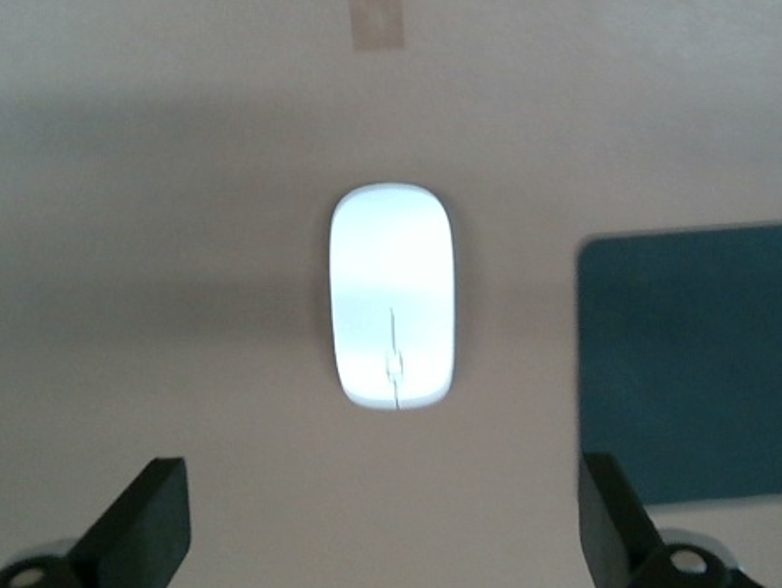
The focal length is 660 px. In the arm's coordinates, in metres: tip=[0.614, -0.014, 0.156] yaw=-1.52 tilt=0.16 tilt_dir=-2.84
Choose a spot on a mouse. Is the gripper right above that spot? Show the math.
Mouse: at (391, 240)
Where the gripper would land: (393, 265)
Gap right in the image ≈ 0.000 m
Gap up in the image ≈ 0.012 m
Image right, in the arm's axes = (cos(yaw), sin(yaw)) = (cos(-1.52), sin(-1.52)) = (0.051, -0.999)
Image up, in the arm's axes = (-sin(yaw), cos(yaw)) = (0.999, 0.051)
Move = gap right × image right + gap up × image up = 0.000 × (0.051, -0.999) + 0.012 × (0.999, 0.051) = (0.012, 0.001) m
Target = tip + move = (0.614, -0.014) + (0.012, 0.001) = (0.626, -0.013) m
Distance to move = √(0.012² + 0.001²) = 0.012 m
Lined up (within 0.02 m)? 0.012 < 0.02, so yes
